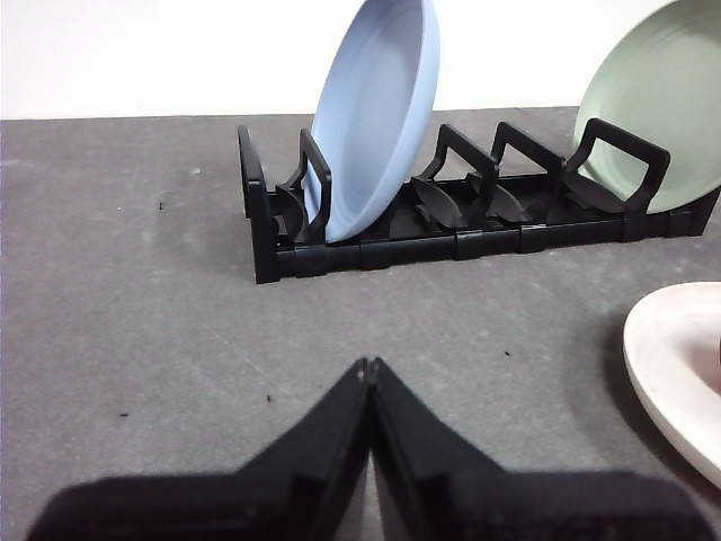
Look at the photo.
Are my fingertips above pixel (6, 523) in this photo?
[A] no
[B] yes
[B] yes
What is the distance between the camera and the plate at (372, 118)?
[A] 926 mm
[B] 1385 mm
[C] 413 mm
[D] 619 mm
[C] 413 mm
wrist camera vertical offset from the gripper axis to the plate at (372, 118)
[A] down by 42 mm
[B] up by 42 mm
[B] up by 42 mm
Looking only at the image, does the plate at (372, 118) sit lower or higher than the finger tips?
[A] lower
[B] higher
[B] higher
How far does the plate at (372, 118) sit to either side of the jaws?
Right by 3 mm
